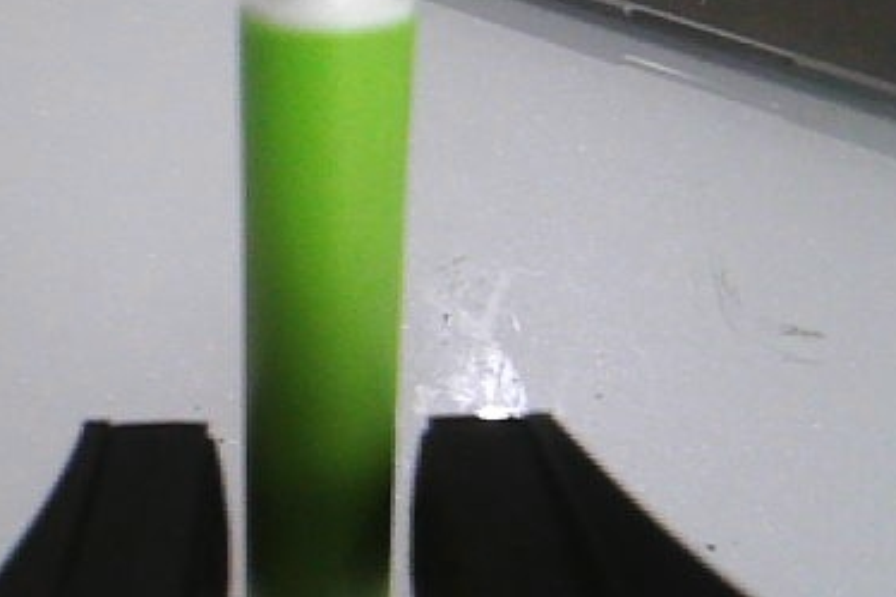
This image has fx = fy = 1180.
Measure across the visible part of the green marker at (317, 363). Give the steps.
Actual span ≈ 1.3 cm
Edges: (248, 361), (397, 366)
Apparent span = √((397 − 248)² + (366 − 361)²) = 149 px
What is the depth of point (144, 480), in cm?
10.3
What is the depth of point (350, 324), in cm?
10.1
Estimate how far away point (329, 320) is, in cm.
10.0
